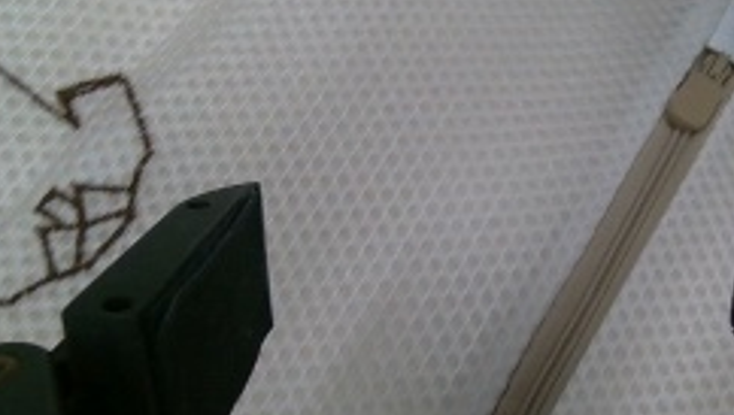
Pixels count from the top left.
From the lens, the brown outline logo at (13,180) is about 0.16 metres away.
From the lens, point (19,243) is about 0.15 metres away.
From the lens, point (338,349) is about 0.14 metres away.
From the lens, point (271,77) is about 0.16 metres away.
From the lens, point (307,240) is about 0.15 metres away.
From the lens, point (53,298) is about 0.15 metres away.
